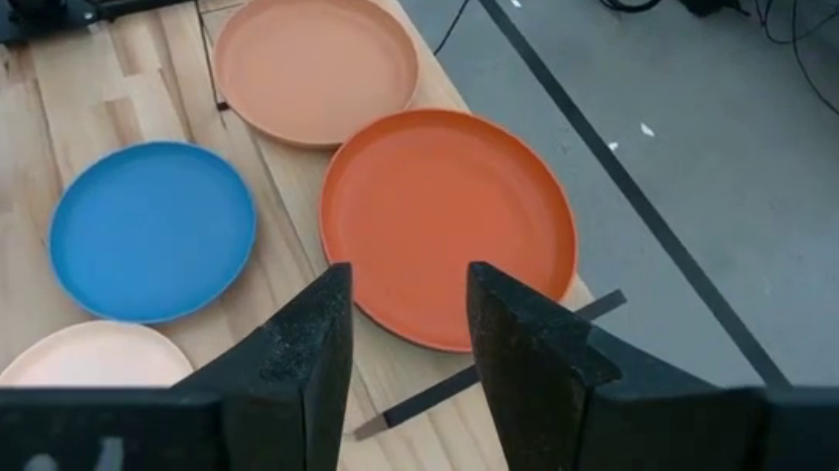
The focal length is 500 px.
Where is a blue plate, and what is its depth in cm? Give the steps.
Location: (156, 216)
Edges: (53, 265), (250, 200)
Apparent size = sqrt((250 - 53)^2 + (265 - 200)^2) = 207 px
Physical size: about 20.0 cm
Depth = focal length * physical size / apparent size = 500 * 20.0 / 207 = 48.3 cm
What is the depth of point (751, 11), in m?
2.246
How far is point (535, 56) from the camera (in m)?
1.945
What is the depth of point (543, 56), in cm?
195.1
